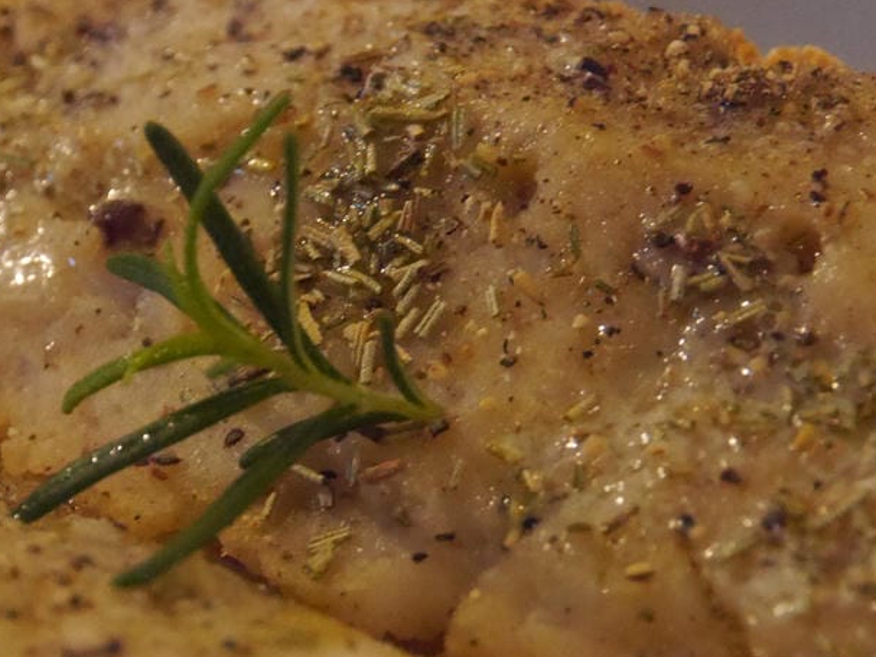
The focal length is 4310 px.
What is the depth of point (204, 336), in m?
0.362
